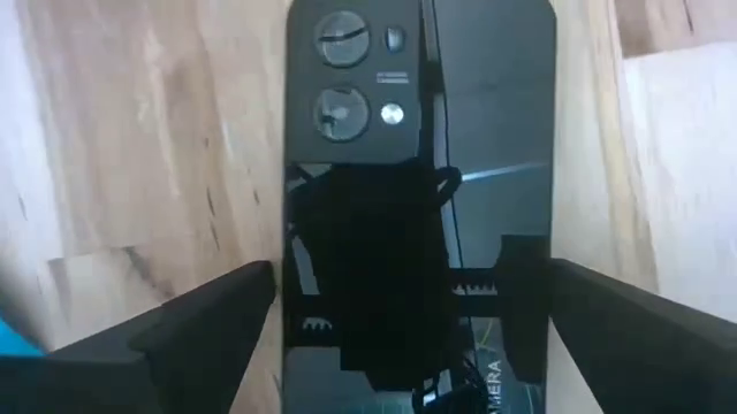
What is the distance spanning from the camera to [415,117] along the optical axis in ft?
0.33

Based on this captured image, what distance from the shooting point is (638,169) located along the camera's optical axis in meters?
0.11

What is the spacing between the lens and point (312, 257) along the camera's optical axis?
0.10 m

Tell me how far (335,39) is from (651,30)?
0.297 ft

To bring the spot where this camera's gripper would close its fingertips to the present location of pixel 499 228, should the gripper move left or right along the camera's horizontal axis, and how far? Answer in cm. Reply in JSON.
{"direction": "right", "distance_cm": 2.5}

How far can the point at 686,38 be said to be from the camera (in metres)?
0.11

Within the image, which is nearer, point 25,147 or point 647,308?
point 647,308

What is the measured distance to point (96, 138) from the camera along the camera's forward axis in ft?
0.35

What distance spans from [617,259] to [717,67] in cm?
6.2

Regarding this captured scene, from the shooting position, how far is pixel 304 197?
4.02 inches

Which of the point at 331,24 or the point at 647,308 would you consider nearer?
the point at 647,308

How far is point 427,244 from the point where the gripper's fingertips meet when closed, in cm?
1.3

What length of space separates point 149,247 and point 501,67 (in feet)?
0.37

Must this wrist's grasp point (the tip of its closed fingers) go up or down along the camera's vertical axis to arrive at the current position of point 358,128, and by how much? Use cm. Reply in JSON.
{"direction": "up", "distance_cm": 4.0}

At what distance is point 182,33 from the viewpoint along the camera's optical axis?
0.11 meters

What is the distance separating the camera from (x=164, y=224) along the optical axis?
0.11 metres

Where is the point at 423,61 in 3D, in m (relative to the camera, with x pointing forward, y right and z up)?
(0.099, 0.015, 0.040)

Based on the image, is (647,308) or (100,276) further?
(100,276)

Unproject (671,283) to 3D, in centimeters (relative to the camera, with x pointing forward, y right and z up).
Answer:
(10.9, 8.9, -2.2)

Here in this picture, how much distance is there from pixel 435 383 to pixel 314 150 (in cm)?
7.2

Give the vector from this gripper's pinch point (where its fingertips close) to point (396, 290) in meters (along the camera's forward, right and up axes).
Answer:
(-0.008, -0.003, -0.004)

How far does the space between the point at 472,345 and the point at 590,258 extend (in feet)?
0.14

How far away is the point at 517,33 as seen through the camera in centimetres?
10.0

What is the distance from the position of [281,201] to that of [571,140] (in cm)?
8.6

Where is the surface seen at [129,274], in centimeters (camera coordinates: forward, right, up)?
(10.8, -7.0, -1.9)
